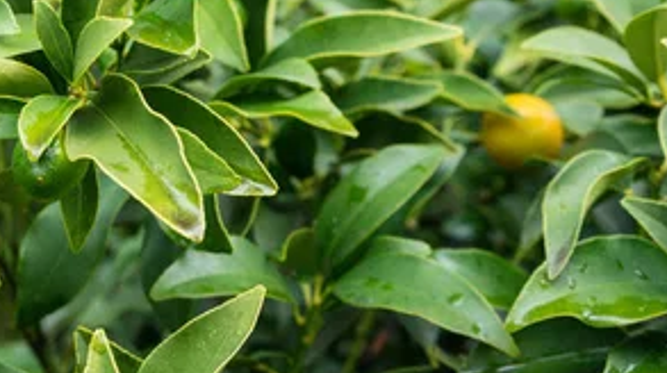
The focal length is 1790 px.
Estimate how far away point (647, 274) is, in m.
0.640
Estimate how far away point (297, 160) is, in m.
0.727
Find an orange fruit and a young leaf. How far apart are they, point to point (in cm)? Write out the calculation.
Orange fruit: at (522, 133), depth ≈ 75.3 cm
Young leaf: at (608, 287), depth ≈ 63.2 cm
Offset in the image plane ≈ 4.7 cm
Depth offset = 75.3 - 63.2 = 12.1 cm
Straight-line distance = √(offset in the image plane² + depth offset²) = √(4.7² + 12.1²) = 13.0 cm
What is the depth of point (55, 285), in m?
0.693
